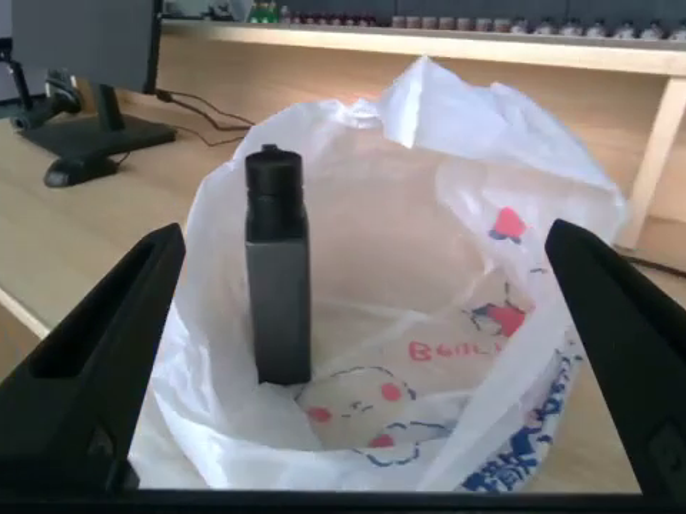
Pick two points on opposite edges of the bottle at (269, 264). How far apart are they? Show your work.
Physical span ≈ 3.1 cm
Edge pixels: (248, 265), (309, 263)
Apparent span = √((309 − 248)² + (265 − 263)²) = 61 px
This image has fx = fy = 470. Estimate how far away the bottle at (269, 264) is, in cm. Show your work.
Distance from the camera = focal length × physical span / apparent span = 470 × 3.1 / 61 = 23.9 cm
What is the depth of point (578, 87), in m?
0.48
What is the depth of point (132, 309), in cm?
8.8
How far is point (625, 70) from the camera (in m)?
0.41
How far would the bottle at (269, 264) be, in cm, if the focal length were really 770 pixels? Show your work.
Distance from the camera = focal length × physical span / apparent span = 770 × 3.1 / 61 = 39.1 cm
